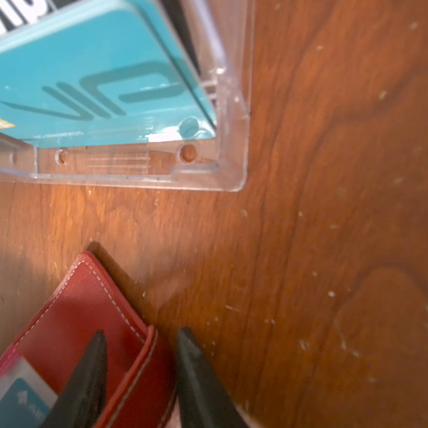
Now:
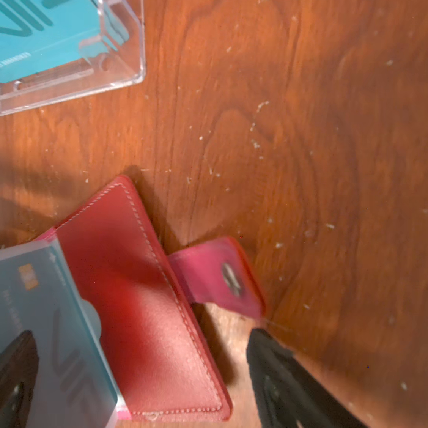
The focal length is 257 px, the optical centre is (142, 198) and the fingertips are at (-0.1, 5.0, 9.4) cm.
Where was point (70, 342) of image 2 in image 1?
out of view
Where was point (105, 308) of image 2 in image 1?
out of view
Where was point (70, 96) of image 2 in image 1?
[129, 184]
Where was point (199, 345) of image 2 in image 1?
out of view
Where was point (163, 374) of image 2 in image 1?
out of view
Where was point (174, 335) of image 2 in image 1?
out of view
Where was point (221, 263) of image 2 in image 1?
out of view
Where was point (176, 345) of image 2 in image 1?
out of view
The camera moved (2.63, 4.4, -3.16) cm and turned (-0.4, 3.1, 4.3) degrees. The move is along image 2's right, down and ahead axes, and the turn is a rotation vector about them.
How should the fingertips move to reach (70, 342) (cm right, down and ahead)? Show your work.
Same point in image 1: out of view, so can't triangulate
Depth ≈ 11.3 cm
Right of the camera ≈ -3.2 cm
Down from the camera ≈ 5.9 cm
From the fingertips = (right, down, depth) - fingertips = (-3.2, 5.9, 11.3) - (-0.1, 5.0, 9.4) = (-3.1, 0.9, 1.9) cm
If I closed now, would that point be between the fingertips? maybe
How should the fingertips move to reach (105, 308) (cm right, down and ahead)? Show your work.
Same point in image 1: out of view, so can't triangulate
Depth ≈ 12.5 cm
Right of the camera ≈ -1.8 cm
Down from the camera ≈ 5.0 cm
From the fingertips = (right, down, depth) - fingertips = (-1.8, 5.0, 12.5) - (-0.1, 5.0, 9.4) = (-1.7, 0.0, 3.1) cm
If I closed now, would that point be between the fingertips? no
